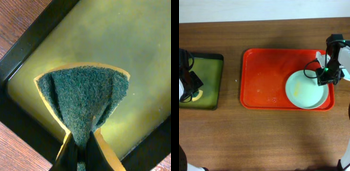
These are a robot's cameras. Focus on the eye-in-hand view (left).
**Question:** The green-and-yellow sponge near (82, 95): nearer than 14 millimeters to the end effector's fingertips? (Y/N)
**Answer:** N

